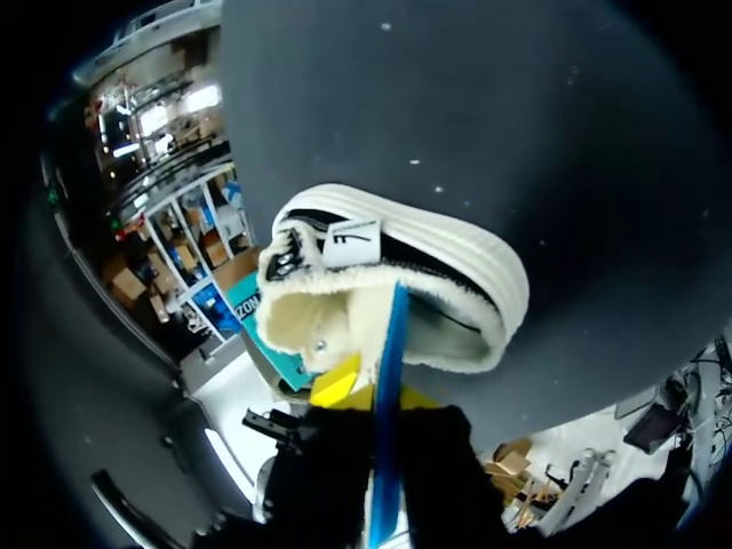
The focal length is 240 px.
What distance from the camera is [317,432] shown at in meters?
0.066

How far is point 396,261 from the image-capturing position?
121mm

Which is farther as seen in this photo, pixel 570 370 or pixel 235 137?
pixel 235 137

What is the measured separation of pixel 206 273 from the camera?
2441mm

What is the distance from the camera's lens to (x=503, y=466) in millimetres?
1227

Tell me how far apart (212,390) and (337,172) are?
14.396 feet

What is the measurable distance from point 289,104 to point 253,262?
2.378m

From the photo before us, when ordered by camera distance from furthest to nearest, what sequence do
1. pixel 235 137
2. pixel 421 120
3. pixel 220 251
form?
pixel 220 251 > pixel 235 137 > pixel 421 120

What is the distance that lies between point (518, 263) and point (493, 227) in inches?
0.97

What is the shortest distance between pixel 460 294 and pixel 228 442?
407.7 centimetres

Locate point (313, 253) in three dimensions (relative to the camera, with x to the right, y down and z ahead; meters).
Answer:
(-0.042, -0.024, 0.143)

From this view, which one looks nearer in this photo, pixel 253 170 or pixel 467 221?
pixel 467 221

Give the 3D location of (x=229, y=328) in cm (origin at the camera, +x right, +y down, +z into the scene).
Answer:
(-237.9, 56.6, 317.4)

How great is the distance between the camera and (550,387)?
0.468 feet

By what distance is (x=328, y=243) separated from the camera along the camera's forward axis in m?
0.138

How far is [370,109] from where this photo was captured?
0.125 m

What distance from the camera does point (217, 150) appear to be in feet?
6.159
